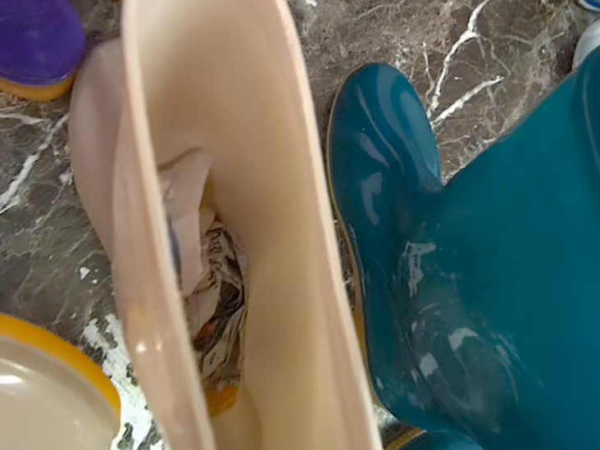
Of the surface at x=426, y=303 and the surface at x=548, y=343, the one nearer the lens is the surface at x=548, y=343.
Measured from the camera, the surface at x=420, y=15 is 47.4 centimetres away.
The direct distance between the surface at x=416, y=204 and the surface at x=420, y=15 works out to 19.1 centimetres.
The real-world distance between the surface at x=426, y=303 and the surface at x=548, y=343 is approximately 10.7 centimetres.
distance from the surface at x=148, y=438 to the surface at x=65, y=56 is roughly 23.6 centimetres
